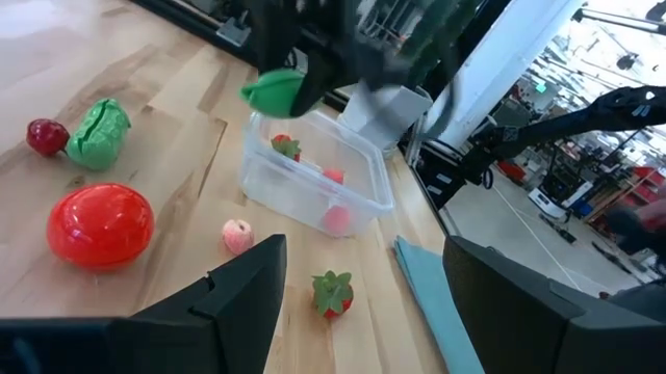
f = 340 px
If the photo were cut vertically halfway between the red ball near <100, 223> and the strawberry near <332, 292>, would the red ball near <100, 223> be on the left or right piece? left
For the red ball near <100, 223> to switch to the other side of the gripper, must it move right or left in the camera's view? right
If a second camera were placed far out along the first camera's view direction, facing back at it, which object would it see as more distant, the red ball near <100, 223> or the strawberry near <332, 292>? the red ball
